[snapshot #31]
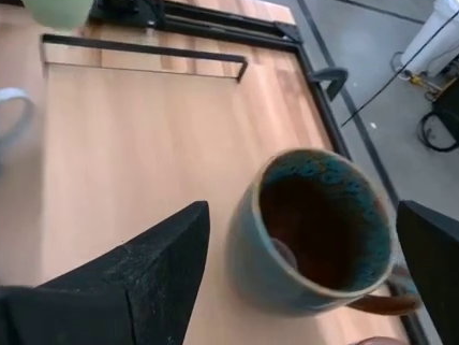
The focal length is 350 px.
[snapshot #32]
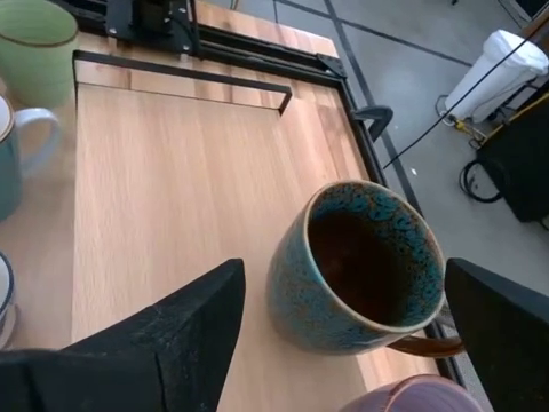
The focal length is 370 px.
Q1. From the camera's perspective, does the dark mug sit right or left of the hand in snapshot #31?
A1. right

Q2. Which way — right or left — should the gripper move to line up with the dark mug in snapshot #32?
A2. right

